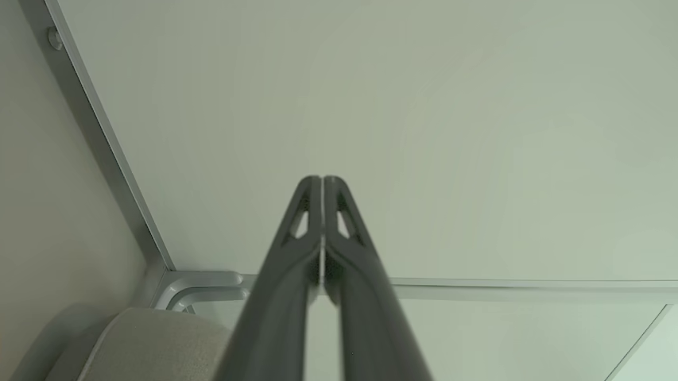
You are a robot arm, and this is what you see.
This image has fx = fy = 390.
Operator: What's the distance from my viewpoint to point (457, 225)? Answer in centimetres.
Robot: 75.8cm
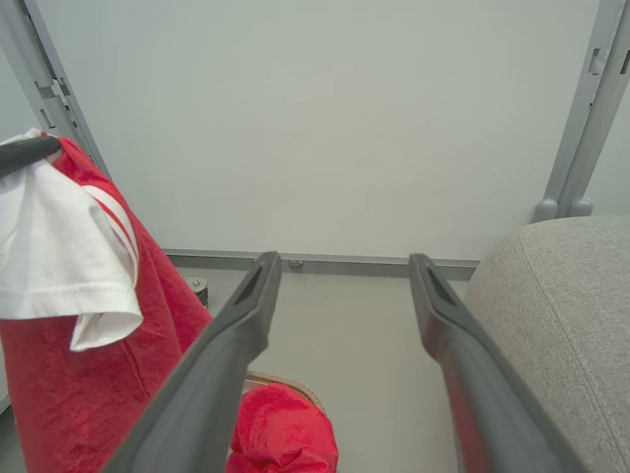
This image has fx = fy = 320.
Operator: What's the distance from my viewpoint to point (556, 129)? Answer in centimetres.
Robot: 52.9cm
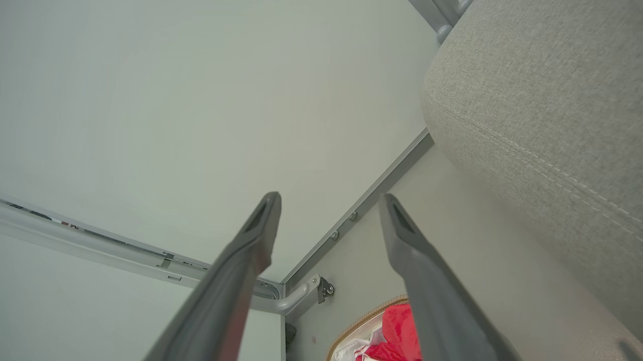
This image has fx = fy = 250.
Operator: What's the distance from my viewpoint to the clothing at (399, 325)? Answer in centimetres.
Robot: 39.6cm
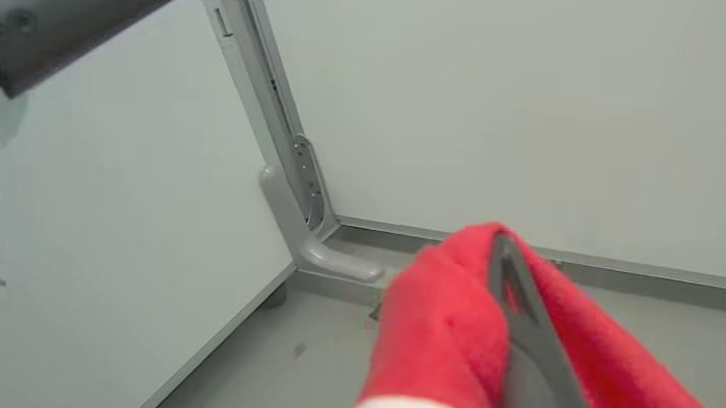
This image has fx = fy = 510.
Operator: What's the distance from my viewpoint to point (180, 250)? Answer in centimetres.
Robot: 67.9cm
